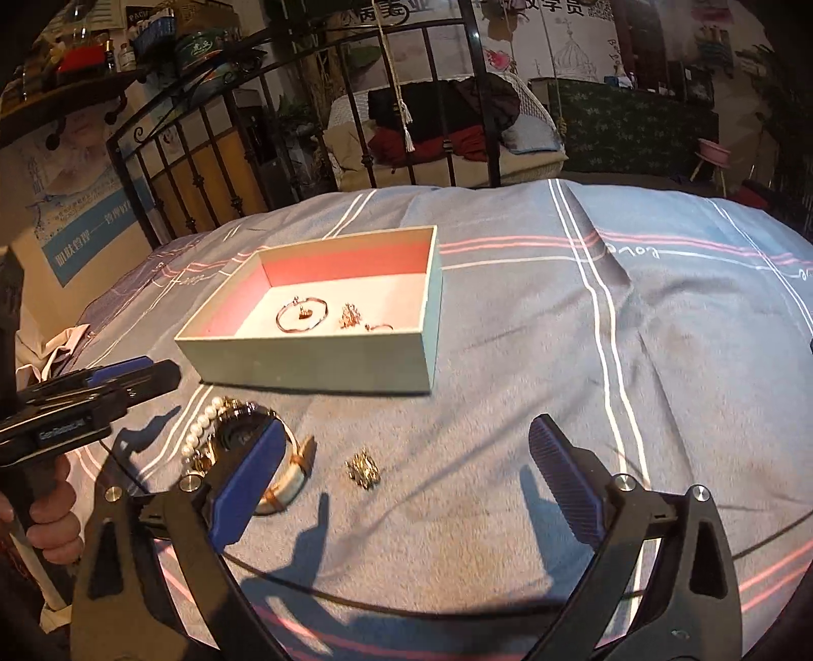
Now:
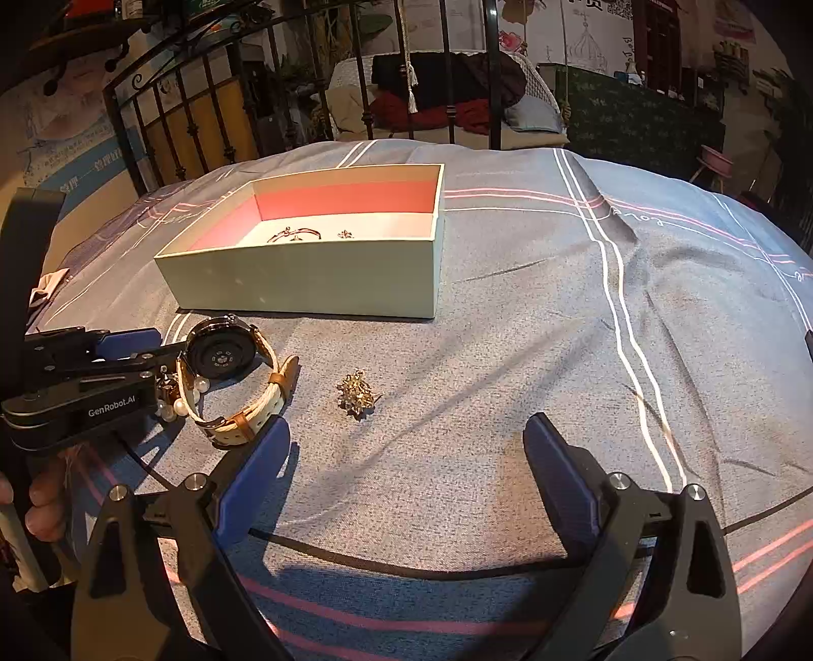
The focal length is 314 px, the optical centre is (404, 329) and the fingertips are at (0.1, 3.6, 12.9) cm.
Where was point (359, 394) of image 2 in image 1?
[366, 469]
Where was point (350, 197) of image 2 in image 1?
[352, 262]
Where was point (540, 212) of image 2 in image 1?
[535, 261]
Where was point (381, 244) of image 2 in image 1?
[377, 339]
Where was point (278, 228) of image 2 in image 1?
[286, 296]
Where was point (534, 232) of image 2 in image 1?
[528, 287]
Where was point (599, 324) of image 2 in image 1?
[587, 383]
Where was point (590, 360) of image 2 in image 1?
[575, 422]
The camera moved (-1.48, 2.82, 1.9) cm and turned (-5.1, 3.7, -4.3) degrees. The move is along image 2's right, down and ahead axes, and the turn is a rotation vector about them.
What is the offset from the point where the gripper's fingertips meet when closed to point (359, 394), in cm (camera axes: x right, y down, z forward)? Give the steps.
Match in image 1: (366, 469)
Lens distortion: too large to triangulate
Estimated depth ≈ 13.0 cm
Right of the camera = (x - centre x) * depth / focal length = (359 - 404) * 13.0 / 314 = -1.9 cm
Down from the camera = (y - centre y) * depth / focal length = (394 - 329) * 13.0 / 314 = 2.7 cm
From the fingertips = (right, down, depth) - fingertips = (-1.9, 2.7, 13.0) - (0.1, 3.6, 12.9) = (-2.0, -0.9, 0.1) cm
Would the fingertips close on that exact spot? maybe
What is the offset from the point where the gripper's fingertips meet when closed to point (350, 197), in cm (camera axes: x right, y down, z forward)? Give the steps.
Match in image 1: (352, 262)
Lens distortion: too large to triangulate
Estimated depth ≈ 27.5 cm
Right of the camera ≈ -5.1 cm
Down from the camera ≈ -12.4 cm
From the fingertips = (right, down, depth) - fingertips = (-5.1, -12.4, 27.5) - (0.1, 3.6, 12.9) = (-5.2, -16.0, 14.6) cm
Would the fingertips close on that exact spot? no
